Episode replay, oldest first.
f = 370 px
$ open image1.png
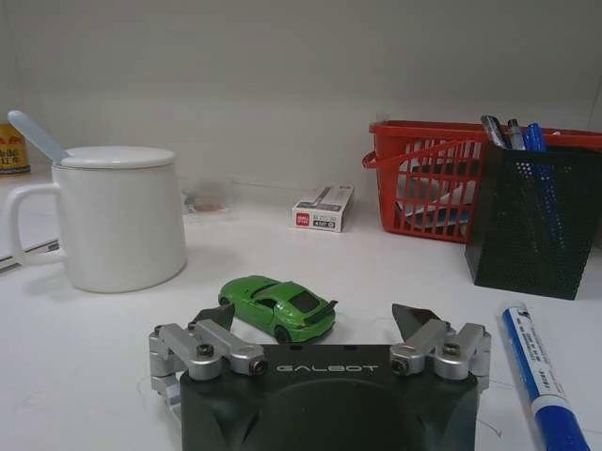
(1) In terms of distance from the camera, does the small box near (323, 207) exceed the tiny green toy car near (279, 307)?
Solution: Yep
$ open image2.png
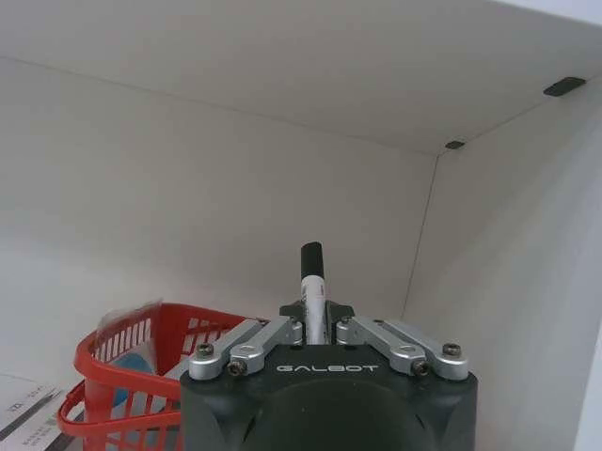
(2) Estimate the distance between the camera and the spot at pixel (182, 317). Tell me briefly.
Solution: Somewhere near 368 mm.
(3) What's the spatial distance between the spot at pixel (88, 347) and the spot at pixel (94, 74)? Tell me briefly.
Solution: About 282 mm, straight-line.
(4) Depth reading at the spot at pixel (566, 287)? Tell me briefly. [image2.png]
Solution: It's 177 mm away.
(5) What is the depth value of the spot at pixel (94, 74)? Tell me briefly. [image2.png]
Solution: I'd say 371 mm.
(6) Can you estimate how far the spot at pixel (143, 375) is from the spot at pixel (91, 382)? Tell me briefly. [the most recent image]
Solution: Around 35 mm, point to point.
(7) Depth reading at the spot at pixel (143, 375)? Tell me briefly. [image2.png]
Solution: 206 mm or so.
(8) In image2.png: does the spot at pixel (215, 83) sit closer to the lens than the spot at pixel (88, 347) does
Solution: Nope
